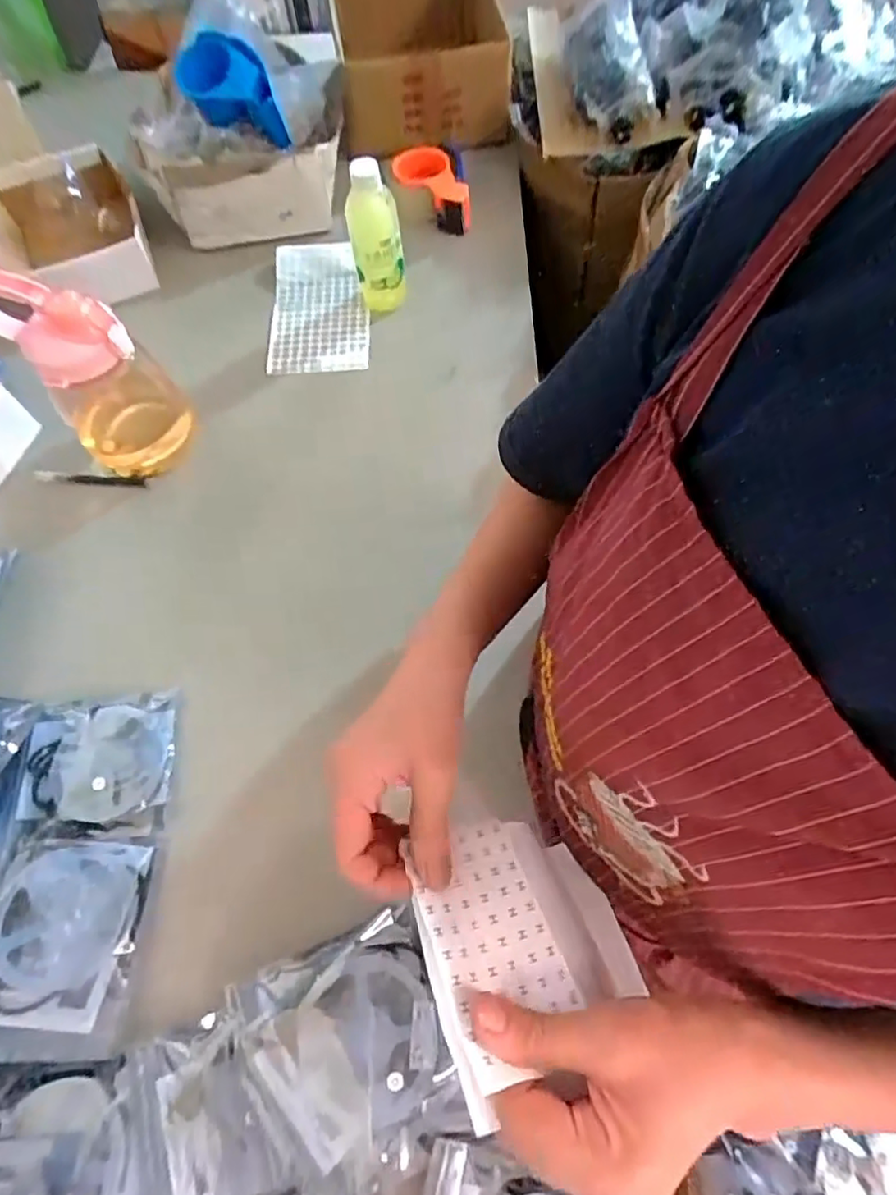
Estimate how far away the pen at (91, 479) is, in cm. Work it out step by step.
Opposite edges: (35, 476), (147, 483)
Physical size parallel to the image plane ≈ 12.6 cm
Size in pixels = √((147 - 35)² + (483 - 476)²) = 112 px
Focal length ≈ 590 px
Distance = focal length × physical size / size in pixels = 590 × 12.6 / 112 = 66.4 cm
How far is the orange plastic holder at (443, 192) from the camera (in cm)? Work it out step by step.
Opposite edges: (399, 153), (468, 230)
Physical size parallel to the image plane ≈ 14.3 cm
Size in pixels = √((468 - 399)² + (230 - 153)²) = 103 px
Distance = focal length × physical size / size in pixels = 590 × 14.3 / 103 = 81.9 cm
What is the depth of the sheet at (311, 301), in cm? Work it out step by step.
Opposite edges: (318, 243), (318, 373)
Physical size parallel to the image plane ≈ 16.9 cm
Size in pixels = 373 - 243 = 130 px
Distance = focal length × physical size / size in pixels = 590 × 16.9 / 130 = 76.7 cm
